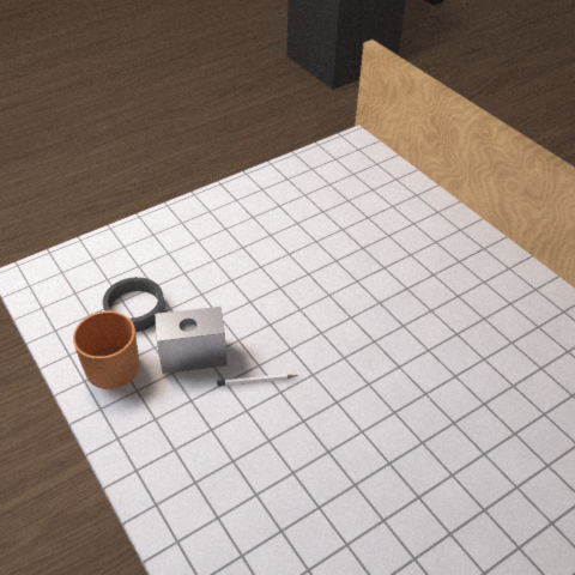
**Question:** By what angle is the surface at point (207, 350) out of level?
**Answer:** 90 deg

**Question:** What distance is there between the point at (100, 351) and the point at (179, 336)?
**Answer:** 14.4 cm

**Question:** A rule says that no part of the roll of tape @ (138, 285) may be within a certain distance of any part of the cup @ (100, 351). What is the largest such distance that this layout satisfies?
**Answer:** 2.6 cm

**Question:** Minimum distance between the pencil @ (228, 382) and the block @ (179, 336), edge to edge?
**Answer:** 2.7 cm

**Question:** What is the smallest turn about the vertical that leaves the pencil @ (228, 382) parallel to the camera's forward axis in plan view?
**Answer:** 80 deg

